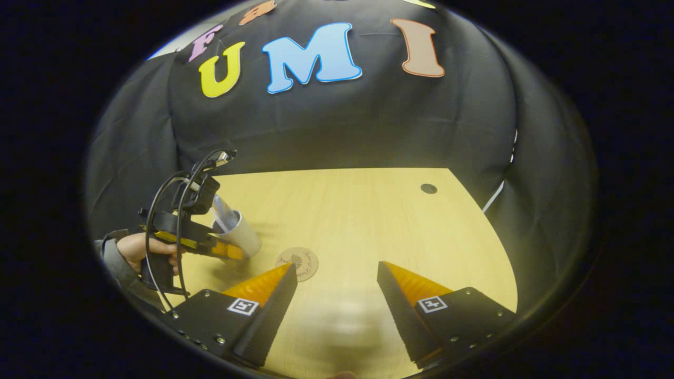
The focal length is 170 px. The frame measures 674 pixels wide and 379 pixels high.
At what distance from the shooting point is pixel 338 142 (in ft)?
1.81

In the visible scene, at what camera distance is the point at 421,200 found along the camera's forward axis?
420 mm

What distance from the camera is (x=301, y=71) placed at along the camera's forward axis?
397 millimetres

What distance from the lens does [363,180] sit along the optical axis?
0.54 m

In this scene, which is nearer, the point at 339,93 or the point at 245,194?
the point at 339,93

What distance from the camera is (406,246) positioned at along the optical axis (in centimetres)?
30.4

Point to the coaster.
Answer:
(298,262)

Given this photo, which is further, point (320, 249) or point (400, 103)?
point (400, 103)

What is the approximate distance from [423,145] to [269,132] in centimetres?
55.6

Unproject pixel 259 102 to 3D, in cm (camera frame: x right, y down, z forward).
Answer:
(-29.0, -38.4, 48.8)

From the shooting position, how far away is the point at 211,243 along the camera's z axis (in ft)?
0.60

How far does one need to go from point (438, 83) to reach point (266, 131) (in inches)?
24.86

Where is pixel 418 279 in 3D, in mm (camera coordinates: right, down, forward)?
(61, 74, 103)

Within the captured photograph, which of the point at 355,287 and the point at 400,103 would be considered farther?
the point at 400,103

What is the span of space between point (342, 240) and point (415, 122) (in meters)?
0.45

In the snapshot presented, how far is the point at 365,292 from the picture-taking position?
0.758ft

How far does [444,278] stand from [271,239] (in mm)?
365

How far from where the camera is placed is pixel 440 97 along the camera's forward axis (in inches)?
14.36

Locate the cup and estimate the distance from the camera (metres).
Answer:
(239, 231), 0.268 metres
